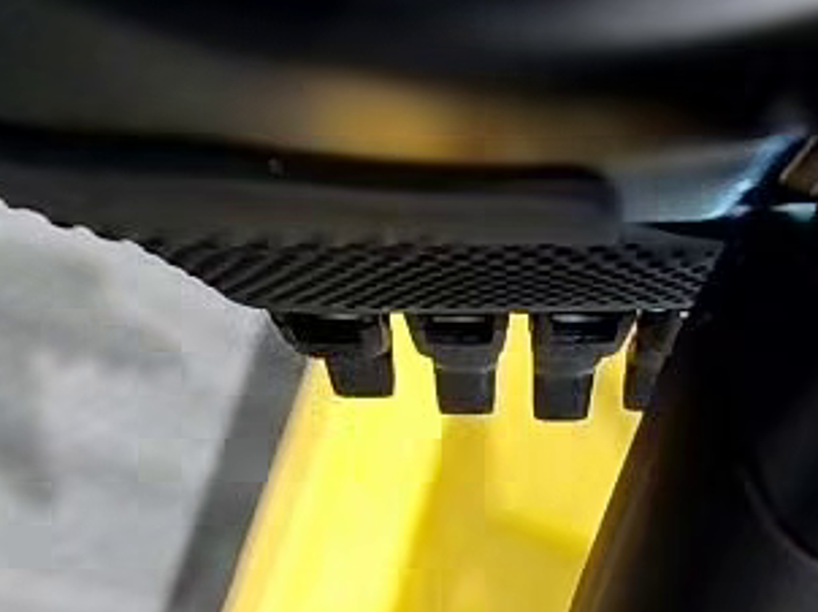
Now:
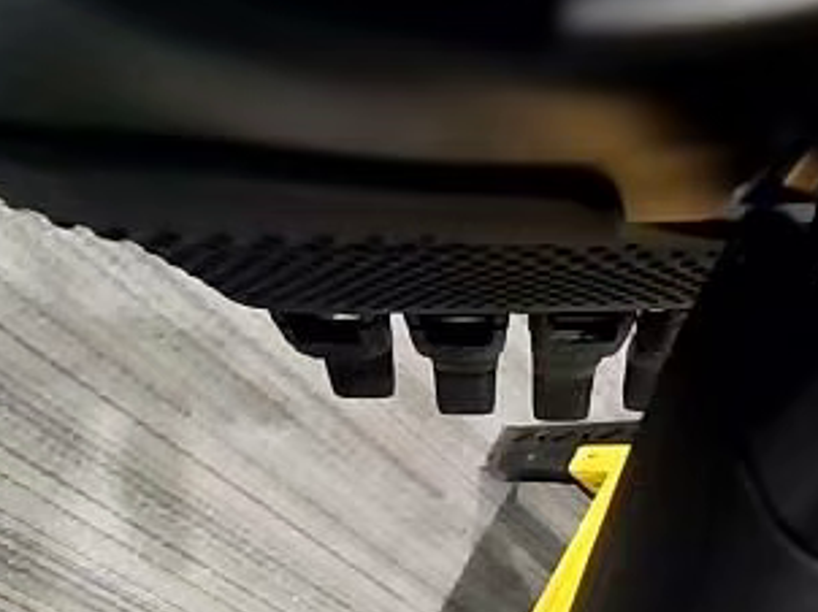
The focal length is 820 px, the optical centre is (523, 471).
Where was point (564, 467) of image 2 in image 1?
hidden
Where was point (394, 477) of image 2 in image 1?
hidden
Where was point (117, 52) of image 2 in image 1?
on the gripper
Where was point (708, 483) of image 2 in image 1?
on the gripper
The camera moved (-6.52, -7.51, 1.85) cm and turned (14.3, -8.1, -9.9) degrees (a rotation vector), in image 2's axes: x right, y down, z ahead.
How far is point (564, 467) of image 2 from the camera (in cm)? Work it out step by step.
Match in image 1: hidden, so can't triangulate
Estimated depth ≈ 64.3 cm
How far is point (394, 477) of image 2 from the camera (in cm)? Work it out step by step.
Match in image 1: hidden, so can't triangulate
Estimated depth ≈ 67.7 cm
